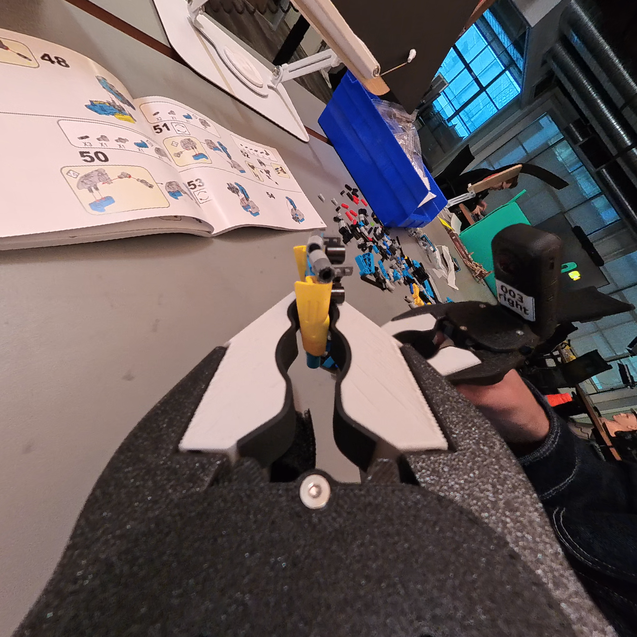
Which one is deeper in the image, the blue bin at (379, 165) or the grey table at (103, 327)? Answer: the blue bin
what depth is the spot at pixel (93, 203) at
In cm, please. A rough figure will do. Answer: about 14 cm
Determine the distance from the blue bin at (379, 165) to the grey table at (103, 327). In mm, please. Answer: about 521 mm
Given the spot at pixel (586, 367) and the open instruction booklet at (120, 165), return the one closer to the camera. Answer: the open instruction booklet at (120, 165)
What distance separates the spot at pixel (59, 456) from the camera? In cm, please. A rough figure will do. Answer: about 10 cm
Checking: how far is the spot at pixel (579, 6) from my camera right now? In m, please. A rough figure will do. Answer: about 3.55 m
